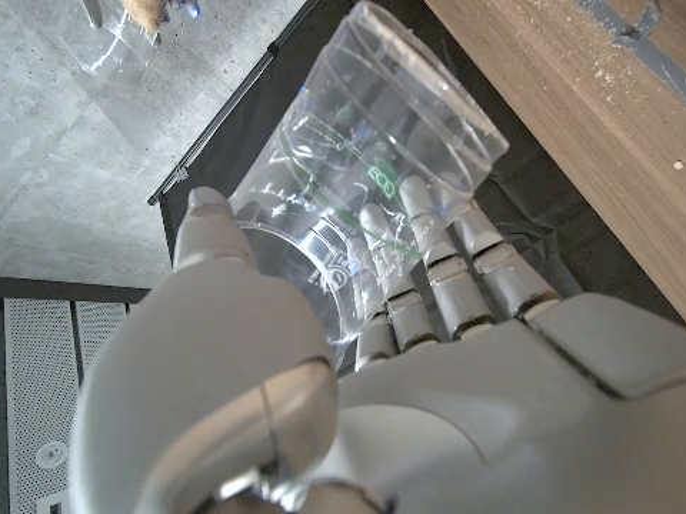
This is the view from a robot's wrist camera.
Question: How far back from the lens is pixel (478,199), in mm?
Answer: 520 millimeters

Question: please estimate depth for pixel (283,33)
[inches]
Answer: 34.6 inches

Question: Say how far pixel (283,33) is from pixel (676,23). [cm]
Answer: 88.9 centimeters

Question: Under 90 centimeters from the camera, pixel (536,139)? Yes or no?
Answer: yes

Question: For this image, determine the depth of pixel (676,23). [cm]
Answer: 18.1 centimeters

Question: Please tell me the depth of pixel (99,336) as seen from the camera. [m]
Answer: 1.351 meters

